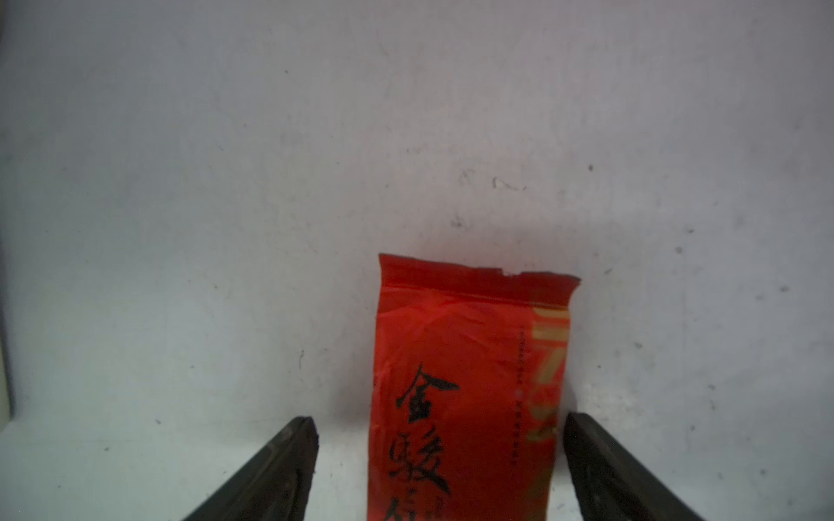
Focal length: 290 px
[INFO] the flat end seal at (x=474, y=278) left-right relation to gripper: Right
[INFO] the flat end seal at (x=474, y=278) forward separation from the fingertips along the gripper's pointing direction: 9 millimetres
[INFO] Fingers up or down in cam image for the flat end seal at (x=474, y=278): Up
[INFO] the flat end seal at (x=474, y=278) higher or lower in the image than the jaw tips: Higher
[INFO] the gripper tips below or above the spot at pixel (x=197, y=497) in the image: Above
